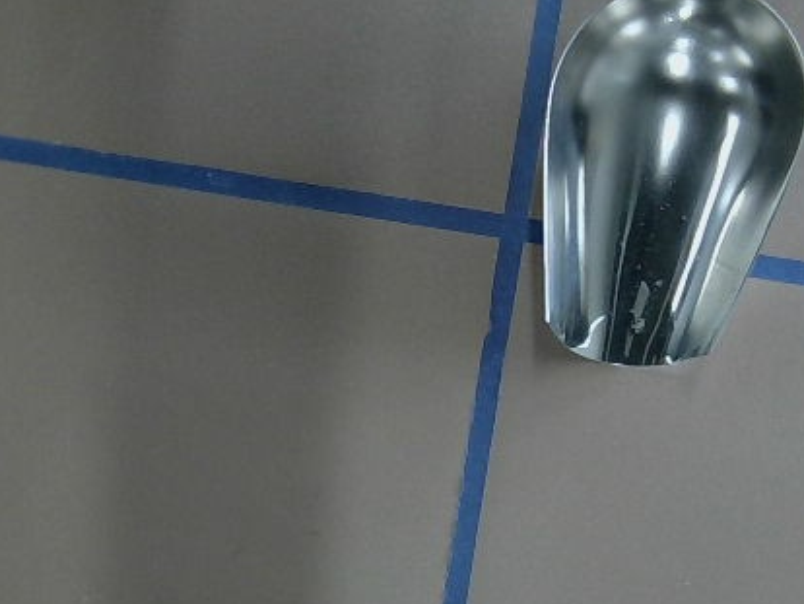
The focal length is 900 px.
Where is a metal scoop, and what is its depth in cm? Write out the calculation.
Position in the image: (670, 173)
Opposite edges: (550, 92), (789, 171)
Span in pixels = √((789 − 550)² + (171 − 92)²) = 252 px
Actual span ≈ 9.5 cm
Depth = focal length × actual span ÷ span in pixels = 900 × 9.5 ÷ 252 = 33.9 cm
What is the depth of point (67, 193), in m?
0.361
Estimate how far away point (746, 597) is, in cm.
38.0
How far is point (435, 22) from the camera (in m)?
0.365
